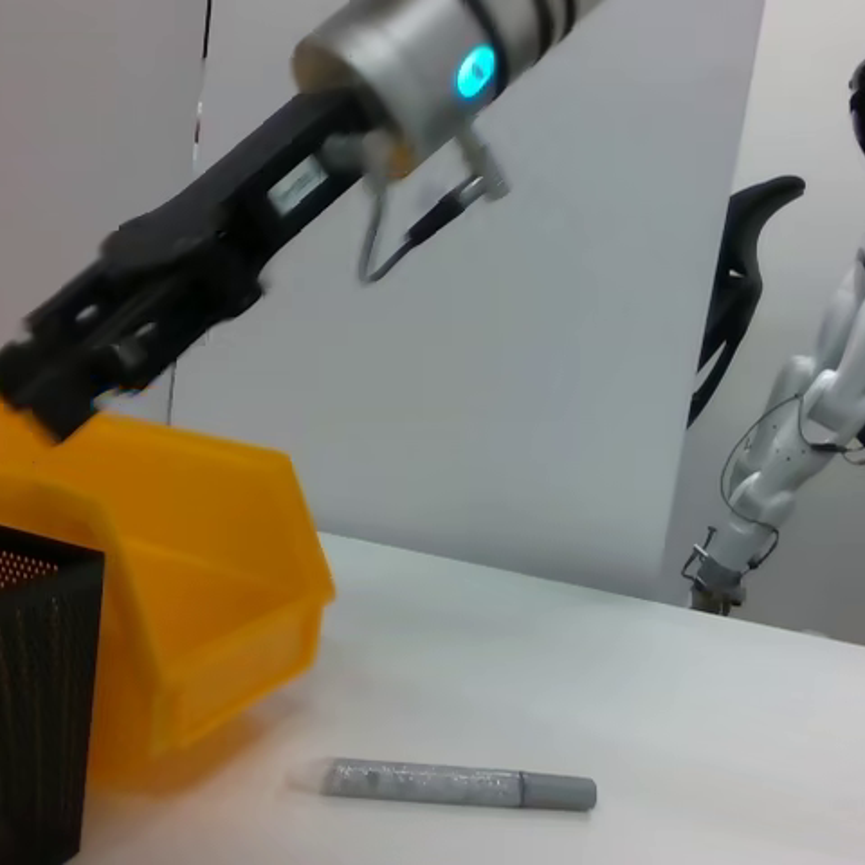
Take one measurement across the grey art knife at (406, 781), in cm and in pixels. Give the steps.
True span ~ 12.6 cm
Edge pixels: (292, 774), (594, 795)
Span in the image = sqrt((594 - 292)**2 + (795 - 774)**2) = 303 px
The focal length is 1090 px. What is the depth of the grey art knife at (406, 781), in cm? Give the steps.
Distance from the camera = focal length * true span / span in the image = 1090 * 12.6 / 303 = 45.3 cm
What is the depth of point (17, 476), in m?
0.418
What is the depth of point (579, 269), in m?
0.801
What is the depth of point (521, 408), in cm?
82.6
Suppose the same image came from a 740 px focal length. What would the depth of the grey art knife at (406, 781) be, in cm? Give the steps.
Distance from the camera = focal length * true span / span in the image = 740 * 12.6 / 303 = 30.8 cm
